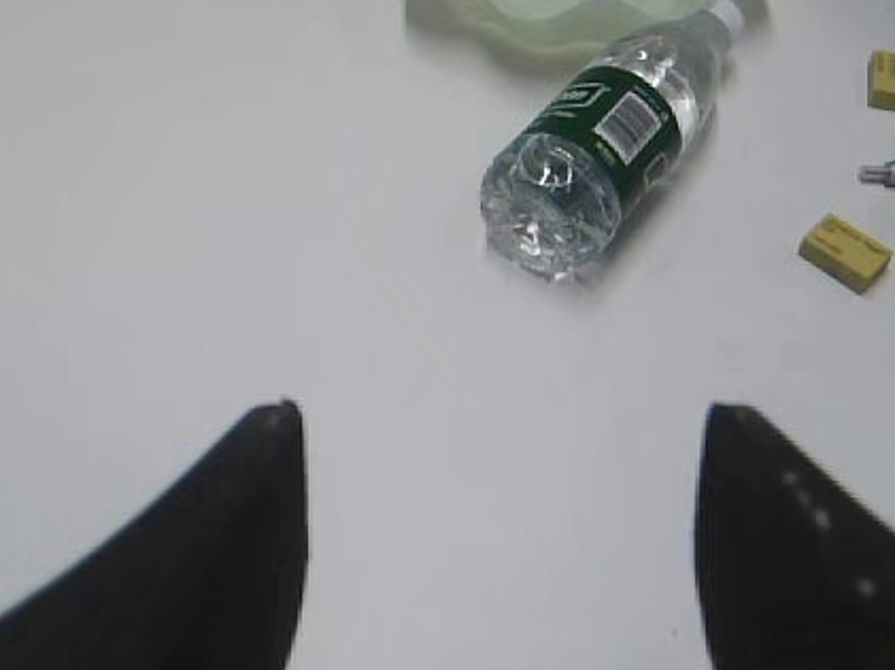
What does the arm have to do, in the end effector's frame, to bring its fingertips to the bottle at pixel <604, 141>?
4.7 cm right, then 5.4 cm down, then 30.2 cm forward
